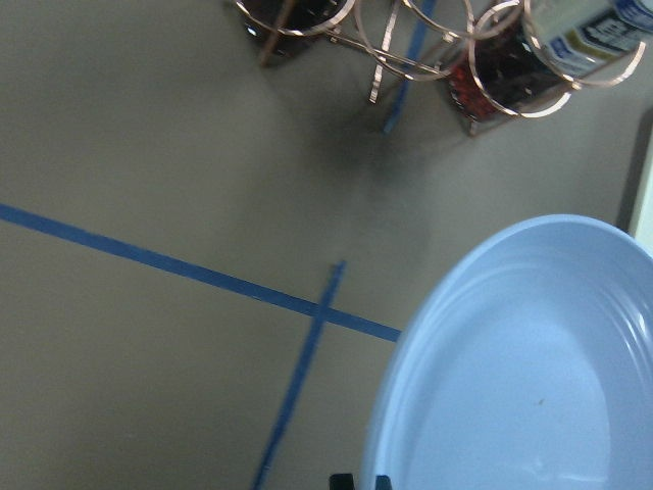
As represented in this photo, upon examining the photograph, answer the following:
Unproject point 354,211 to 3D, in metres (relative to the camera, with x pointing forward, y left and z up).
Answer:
(0.357, -0.021, 0.027)

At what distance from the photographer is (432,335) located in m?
0.183

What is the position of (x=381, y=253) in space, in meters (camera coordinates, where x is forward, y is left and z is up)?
(0.360, -0.041, -0.004)

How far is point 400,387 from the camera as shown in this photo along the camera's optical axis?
16.8cm

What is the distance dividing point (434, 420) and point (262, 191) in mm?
207

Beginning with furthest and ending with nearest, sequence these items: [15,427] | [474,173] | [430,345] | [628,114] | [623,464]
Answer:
[628,114]
[474,173]
[15,427]
[623,464]
[430,345]

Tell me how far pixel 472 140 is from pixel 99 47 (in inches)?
11.22

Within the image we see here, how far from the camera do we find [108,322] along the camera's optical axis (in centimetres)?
31.0

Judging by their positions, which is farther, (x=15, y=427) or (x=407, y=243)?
(x=407, y=243)

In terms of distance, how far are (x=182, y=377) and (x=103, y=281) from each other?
0.268ft

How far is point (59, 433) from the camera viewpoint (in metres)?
0.298

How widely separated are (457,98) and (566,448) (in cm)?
26.8

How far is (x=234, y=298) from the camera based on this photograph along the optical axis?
331mm

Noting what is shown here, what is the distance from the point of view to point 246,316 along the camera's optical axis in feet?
1.089

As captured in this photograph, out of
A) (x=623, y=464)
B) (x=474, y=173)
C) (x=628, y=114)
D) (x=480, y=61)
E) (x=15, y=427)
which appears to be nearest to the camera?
(x=623, y=464)

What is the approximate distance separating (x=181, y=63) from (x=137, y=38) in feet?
0.109

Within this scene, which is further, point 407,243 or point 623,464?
point 407,243

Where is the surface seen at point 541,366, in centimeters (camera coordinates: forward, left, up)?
(21.1, -9.5, -5.3)

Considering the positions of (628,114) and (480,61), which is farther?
(628,114)

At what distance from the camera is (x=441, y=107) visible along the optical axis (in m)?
0.382

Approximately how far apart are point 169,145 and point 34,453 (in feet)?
0.706

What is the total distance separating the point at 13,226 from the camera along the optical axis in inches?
11.82

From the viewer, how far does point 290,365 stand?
1.104 feet
